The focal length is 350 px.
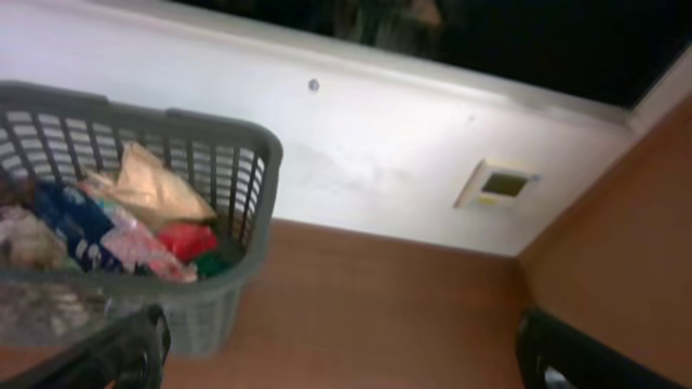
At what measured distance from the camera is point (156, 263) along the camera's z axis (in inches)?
17.05

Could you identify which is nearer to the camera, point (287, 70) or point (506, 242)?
point (287, 70)

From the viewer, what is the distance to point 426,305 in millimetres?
716

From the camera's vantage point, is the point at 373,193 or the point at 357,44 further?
the point at 373,193

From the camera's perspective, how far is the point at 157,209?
537 millimetres

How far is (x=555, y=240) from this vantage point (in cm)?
78.2

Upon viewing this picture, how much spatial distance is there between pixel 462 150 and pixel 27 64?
74.3 centimetres

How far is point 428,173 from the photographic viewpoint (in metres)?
0.697

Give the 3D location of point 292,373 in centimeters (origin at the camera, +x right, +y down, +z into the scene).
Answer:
(-8.2, 29.0, 56.3)

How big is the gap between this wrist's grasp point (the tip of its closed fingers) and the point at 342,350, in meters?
0.566

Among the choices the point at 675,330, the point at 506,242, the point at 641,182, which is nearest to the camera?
the point at 675,330

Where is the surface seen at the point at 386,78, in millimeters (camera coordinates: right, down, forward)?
(70, -186, 565)

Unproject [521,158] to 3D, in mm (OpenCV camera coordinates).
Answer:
(343, -68, 671)

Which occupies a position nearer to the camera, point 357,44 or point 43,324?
point 43,324

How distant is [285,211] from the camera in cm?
77.3

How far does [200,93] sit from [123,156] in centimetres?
15.9

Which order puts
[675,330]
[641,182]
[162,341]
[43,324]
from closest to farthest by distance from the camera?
[162,341], [43,324], [675,330], [641,182]

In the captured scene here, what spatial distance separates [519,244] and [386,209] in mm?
354

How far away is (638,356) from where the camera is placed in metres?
0.551

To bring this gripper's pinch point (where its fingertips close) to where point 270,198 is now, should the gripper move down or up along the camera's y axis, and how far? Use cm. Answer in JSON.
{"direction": "up", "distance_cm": 2.9}

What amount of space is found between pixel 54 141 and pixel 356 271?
1.865 feet

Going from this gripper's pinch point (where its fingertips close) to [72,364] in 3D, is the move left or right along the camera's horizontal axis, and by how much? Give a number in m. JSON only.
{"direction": "left", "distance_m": 0.049}

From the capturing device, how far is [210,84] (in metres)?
0.573

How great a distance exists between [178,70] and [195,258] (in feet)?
0.982

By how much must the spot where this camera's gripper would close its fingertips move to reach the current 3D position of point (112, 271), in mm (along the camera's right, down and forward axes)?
(-277, 59, 324)

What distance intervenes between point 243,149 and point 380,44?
28.5cm

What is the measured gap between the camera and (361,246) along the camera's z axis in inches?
31.03
